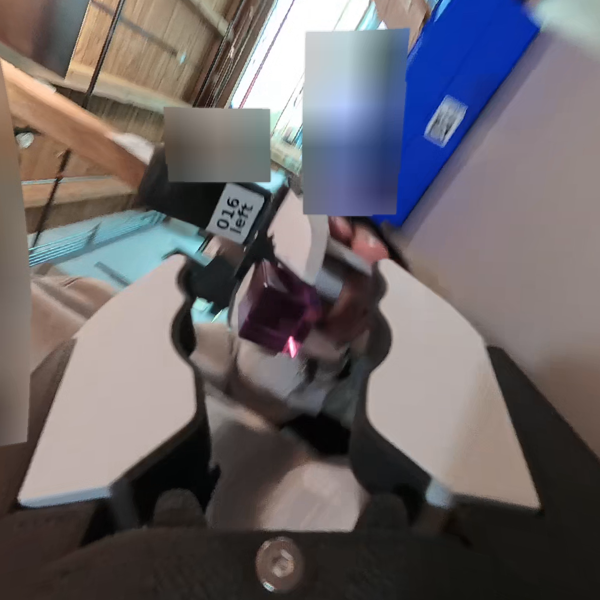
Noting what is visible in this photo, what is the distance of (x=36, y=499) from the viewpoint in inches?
2.38

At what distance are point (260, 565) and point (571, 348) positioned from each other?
0.156 m

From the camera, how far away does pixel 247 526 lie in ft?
0.993

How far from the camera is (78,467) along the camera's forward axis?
0.065m

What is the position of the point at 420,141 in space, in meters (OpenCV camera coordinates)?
(0.145, -0.195, 0.495)

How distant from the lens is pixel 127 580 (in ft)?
0.162

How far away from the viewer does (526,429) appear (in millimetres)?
76

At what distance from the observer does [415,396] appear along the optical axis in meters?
0.081

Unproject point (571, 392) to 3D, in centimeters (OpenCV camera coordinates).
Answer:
(9.6, 3.2, 15.2)

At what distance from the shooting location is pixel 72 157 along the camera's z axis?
4430mm

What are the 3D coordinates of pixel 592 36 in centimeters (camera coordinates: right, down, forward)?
(22.0, -20.1, 30.9)

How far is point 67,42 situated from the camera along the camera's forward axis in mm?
2057

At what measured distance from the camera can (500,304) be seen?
0.736 feet
